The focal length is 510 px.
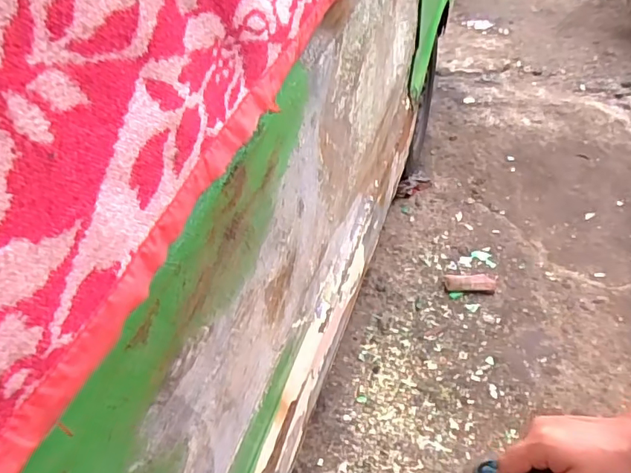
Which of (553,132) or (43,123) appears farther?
(553,132)

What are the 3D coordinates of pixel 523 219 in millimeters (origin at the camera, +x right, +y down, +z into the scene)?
(678, -55, 1667)

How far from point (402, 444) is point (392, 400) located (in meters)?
0.115

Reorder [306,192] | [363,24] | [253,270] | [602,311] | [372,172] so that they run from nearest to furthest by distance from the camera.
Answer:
[253,270] < [306,192] < [363,24] < [372,172] < [602,311]

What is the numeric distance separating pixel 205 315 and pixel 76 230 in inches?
6.51

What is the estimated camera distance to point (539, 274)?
4.985ft

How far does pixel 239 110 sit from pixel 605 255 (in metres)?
1.494

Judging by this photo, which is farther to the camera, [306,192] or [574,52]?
[574,52]

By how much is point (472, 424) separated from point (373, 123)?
826 millimetres

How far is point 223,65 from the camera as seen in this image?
0.370 metres

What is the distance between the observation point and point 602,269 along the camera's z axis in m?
1.516

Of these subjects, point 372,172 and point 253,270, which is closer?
point 253,270

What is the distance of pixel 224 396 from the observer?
0.470m

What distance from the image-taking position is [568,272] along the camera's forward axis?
4.988ft

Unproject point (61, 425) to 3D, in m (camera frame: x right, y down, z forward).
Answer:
(-0.129, 0.096, 0.259)

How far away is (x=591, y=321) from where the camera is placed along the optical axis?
140.2 cm

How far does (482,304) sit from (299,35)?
3.907ft

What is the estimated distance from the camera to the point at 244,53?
1.267ft

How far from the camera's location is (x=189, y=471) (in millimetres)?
429

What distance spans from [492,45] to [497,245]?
3.809 feet

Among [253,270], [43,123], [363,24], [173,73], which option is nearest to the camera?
[43,123]

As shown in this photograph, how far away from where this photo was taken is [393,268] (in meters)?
1.592

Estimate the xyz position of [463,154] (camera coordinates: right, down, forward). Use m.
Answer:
(0.546, -0.303, 1.882)
